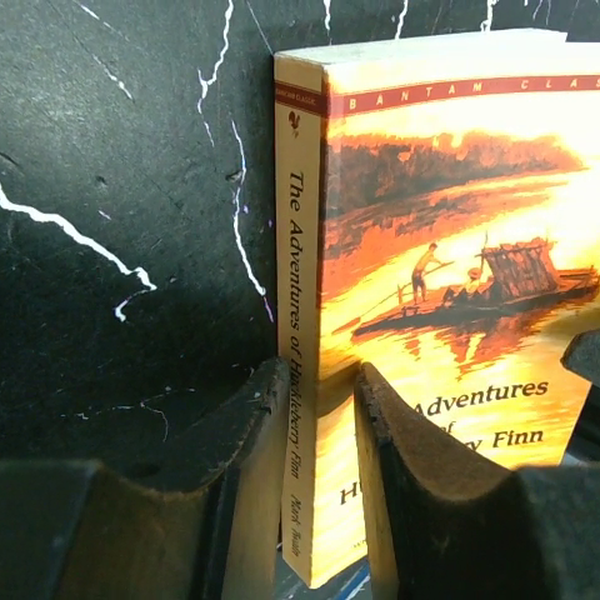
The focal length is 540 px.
**Question:** If we only count the gripper's forward direction, how far is the orange book at (474, 149) from the fingertips (centimeters)? Digits only.
**Answer:** 2.3

**Question:** how far left or right do the fingers have to go to be in line with the orange book at (474, 149)
Report lengths in centimeters. Digits only. Use signs: + is right.
**Answer:** +3.6

